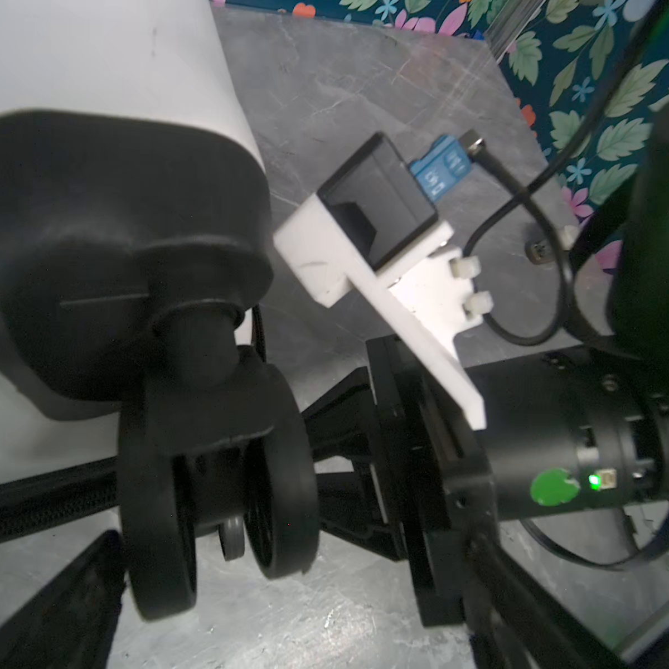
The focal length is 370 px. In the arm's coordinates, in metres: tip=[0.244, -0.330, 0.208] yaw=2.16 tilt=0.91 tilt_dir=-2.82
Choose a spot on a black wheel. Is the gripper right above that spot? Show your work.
Black wheel: pixel (282, 463)
Going straight down, the gripper lands at: (293, 553)
Gap right in the image ≈ -0.008 m
Gap up in the image ≈ 0.019 m
Image right, in the arm's axes = (cos(yaw), sin(yaw)) = (cos(2.16), sin(2.16)) = (-0.556, 0.831)
Image up, in the arm's axes = (-sin(yaw), cos(yaw)) = (-0.831, -0.556)
Move = gap right * image right + gap up * image up = -0.008 * (-0.556, 0.831) + 0.019 * (-0.831, -0.556) = (-0.011, -0.017) m
Goal = tip + move = (0.244, -0.330) + (-0.011, -0.017) = (0.233, -0.347) m
Length of the move = sqrt((-0.011)^2 + (-0.017)^2) = 0.02025 m
Lined up (within 0.02 m)? 0.02025 >= 0.02, so no
